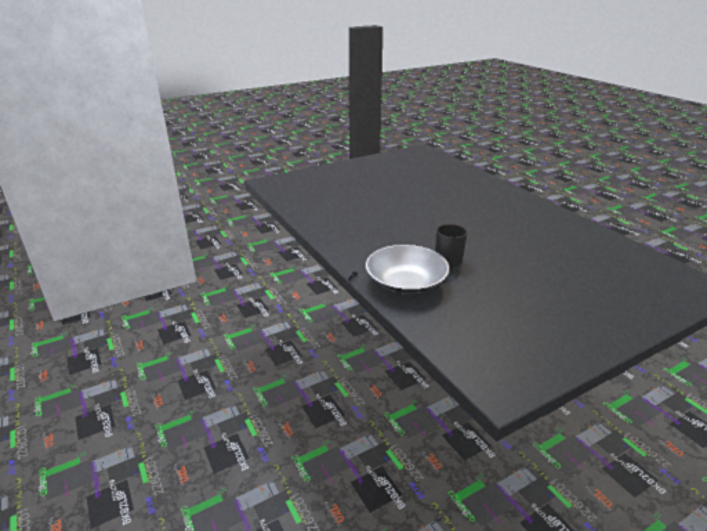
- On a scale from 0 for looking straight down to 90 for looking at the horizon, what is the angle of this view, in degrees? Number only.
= 58
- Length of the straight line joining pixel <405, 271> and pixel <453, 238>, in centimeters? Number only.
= 12.0
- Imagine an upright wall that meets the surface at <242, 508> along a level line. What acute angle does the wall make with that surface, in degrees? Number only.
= 90
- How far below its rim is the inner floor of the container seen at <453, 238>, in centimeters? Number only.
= 6.6
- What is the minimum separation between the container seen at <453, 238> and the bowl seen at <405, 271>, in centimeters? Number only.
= 1.8
